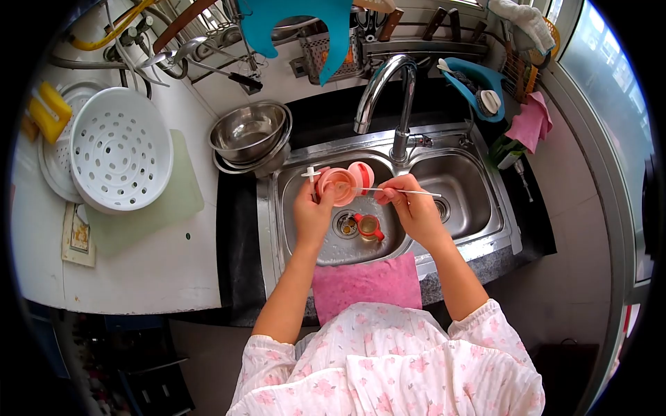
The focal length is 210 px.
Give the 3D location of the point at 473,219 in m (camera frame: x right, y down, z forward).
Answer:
(0.506, 0.046, 0.665)

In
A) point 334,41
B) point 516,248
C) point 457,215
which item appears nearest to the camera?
point 334,41

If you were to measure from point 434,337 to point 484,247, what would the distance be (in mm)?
383

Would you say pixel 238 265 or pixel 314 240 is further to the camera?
pixel 238 265

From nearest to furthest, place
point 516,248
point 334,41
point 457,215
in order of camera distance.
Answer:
1. point 334,41
2. point 516,248
3. point 457,215

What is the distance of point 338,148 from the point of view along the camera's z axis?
0.66 m

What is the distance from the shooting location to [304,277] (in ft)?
1.10

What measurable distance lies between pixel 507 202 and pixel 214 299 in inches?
35.98

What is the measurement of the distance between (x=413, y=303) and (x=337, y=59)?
0.58 meters

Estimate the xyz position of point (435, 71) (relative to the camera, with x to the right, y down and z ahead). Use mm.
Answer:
(342, -468, 567)

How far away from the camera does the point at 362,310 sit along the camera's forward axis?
38.1 centimetres

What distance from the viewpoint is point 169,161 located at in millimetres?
287

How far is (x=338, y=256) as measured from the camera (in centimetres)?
72.9

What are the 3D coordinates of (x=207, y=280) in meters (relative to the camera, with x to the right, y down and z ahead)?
(-0.331, 0.187, 0.451)

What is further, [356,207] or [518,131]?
[356,207]

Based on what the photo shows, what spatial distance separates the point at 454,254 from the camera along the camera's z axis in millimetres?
285

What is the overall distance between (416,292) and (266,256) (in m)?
0.42

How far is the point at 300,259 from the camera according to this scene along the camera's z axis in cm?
33.0

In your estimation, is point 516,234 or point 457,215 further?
point 457,215

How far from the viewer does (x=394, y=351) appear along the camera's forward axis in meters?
0.23

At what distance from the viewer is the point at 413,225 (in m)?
0.28

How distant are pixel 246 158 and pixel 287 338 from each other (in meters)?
0.48

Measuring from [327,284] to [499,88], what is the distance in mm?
748
